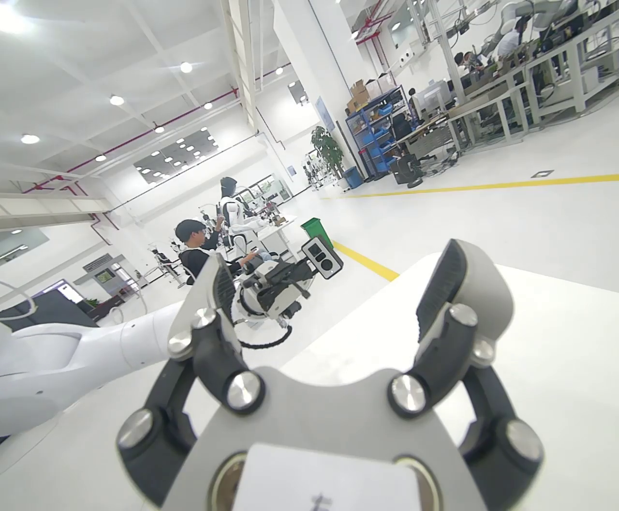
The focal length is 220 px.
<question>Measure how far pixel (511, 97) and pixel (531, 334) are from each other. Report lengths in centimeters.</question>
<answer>About 390.0 cm, straight-line.</answer>
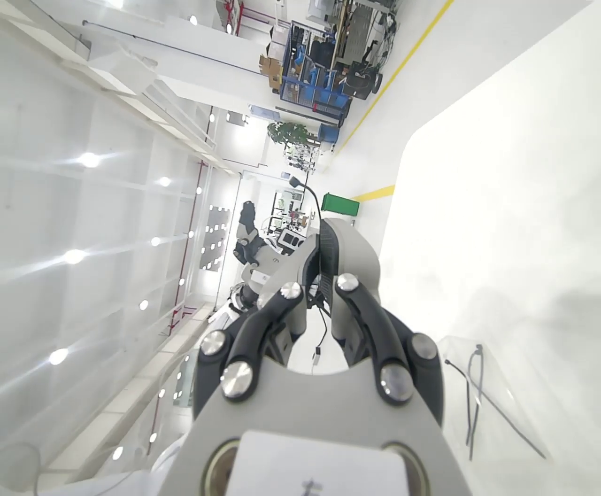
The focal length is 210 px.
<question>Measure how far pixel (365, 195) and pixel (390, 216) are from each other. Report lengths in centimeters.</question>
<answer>About 220.2 cm, straight-line.</answer>
